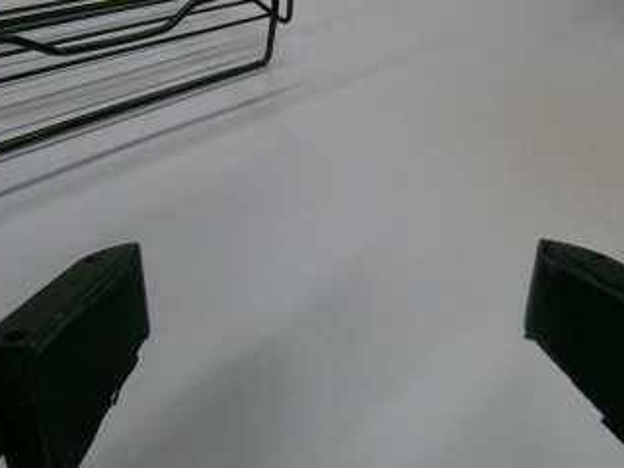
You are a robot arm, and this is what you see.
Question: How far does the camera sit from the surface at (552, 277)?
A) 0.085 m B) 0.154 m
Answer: A

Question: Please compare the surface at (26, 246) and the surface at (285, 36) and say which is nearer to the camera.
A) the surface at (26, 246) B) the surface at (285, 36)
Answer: A

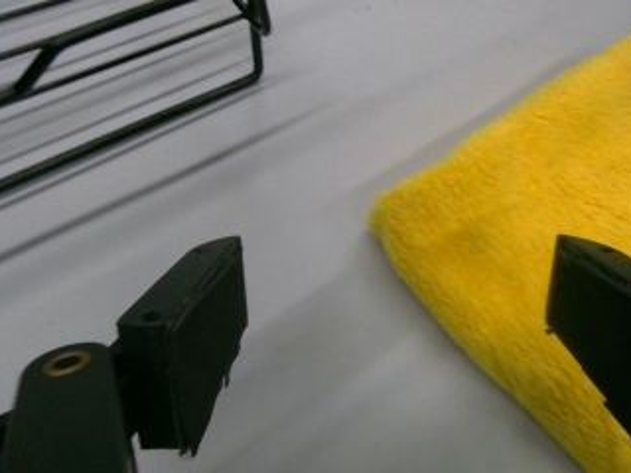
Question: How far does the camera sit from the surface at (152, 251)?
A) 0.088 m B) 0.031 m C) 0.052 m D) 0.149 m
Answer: D

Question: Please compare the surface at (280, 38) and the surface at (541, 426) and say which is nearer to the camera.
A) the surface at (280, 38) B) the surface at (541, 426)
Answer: B

